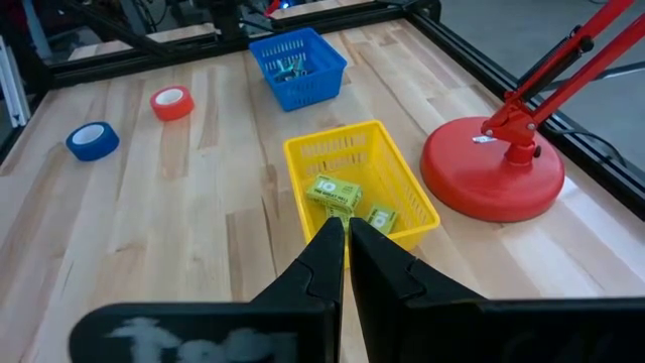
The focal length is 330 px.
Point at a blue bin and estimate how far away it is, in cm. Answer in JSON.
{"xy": [297, 65], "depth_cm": 55.8}
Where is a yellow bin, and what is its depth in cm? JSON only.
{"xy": [303, 151], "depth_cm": 36.3}
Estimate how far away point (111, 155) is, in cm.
45.2
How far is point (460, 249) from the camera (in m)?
0.31
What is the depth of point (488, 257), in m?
0.30
